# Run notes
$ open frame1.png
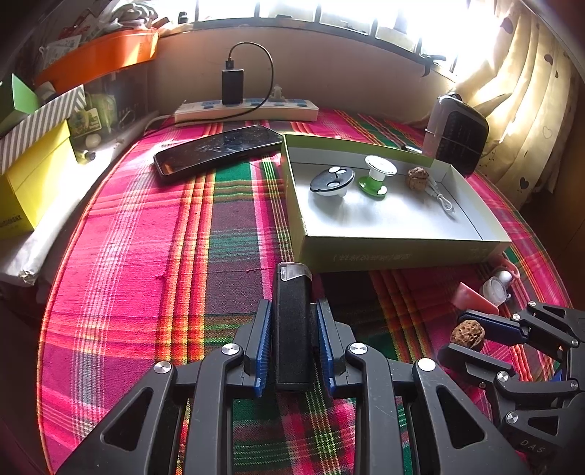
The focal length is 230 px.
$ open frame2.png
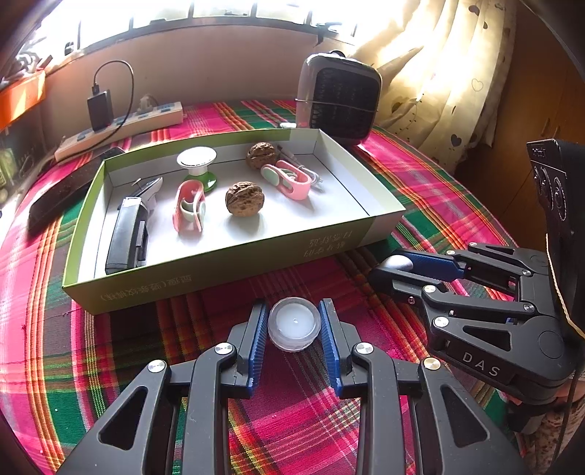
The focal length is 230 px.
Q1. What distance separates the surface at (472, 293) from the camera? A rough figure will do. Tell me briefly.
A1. 6 inches, roughly.

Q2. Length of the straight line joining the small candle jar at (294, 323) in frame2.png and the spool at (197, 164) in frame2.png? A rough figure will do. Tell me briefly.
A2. Straight line: 6 inches.

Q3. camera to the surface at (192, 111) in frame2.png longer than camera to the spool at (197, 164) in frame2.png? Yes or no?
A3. yes

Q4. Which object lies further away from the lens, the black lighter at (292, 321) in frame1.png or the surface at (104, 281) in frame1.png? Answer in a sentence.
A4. I think the surface at (104, 281) in frame1.png.

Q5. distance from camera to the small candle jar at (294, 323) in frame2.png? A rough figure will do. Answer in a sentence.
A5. Its depth is about 4 inches.

